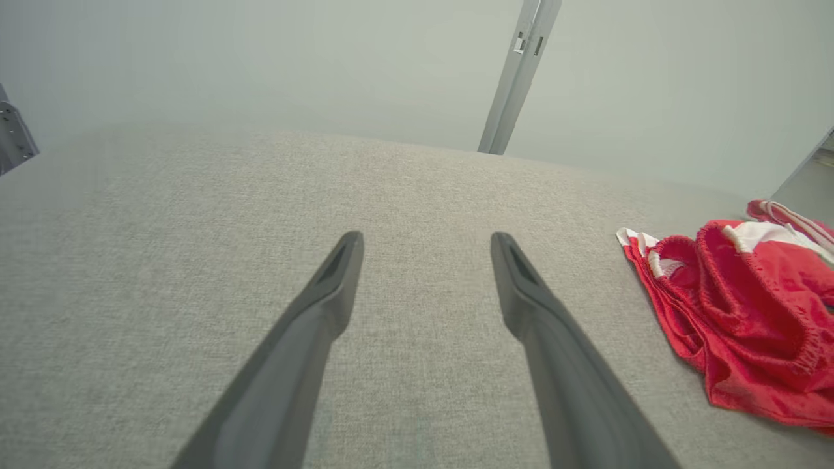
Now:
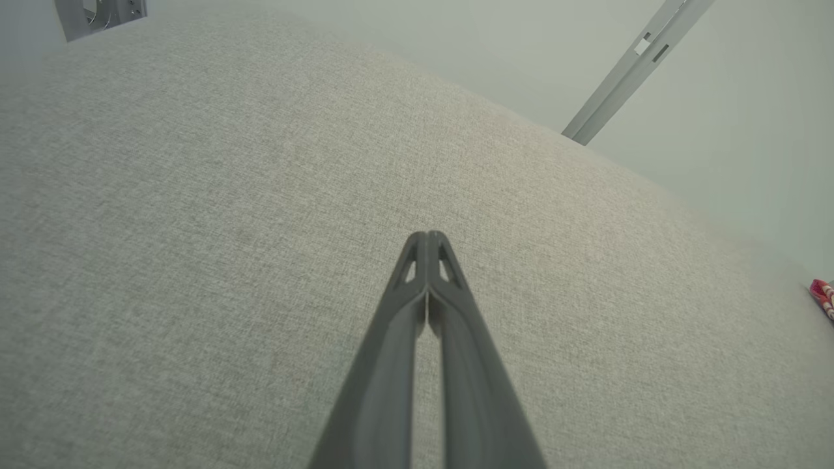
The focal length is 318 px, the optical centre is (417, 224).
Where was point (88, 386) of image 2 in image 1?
out of view
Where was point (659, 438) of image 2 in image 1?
hidden
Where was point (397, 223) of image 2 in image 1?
[272, 317]
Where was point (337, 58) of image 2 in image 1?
[207, 155]
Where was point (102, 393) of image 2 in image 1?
out of view
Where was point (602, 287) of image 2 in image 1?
hidden
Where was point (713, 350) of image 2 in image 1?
[645, 327]
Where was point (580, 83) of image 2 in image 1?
[477, 94]
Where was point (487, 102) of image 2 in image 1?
[378, 146]
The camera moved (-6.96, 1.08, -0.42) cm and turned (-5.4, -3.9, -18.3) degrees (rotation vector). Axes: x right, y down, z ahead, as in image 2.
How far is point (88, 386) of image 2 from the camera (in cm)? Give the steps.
Match in image 1: out of view, so can't triangulate
Depth ≈ 10.5 cm
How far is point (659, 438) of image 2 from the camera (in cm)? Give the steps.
Match in image 1: hidden, so can't triangulate
Depth ≈ 17.2 cm
